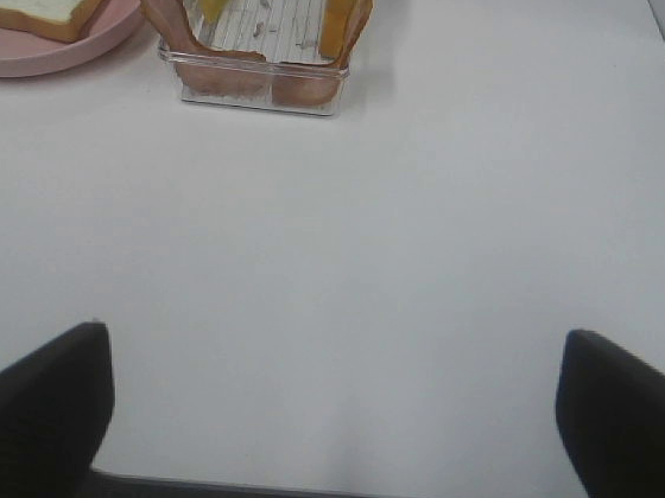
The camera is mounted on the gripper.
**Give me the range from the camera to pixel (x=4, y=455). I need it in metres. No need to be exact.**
0.08

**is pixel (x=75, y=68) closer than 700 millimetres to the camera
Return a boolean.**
true

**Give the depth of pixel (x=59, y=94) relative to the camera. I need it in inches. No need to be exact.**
17

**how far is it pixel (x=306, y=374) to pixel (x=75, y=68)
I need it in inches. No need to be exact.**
12

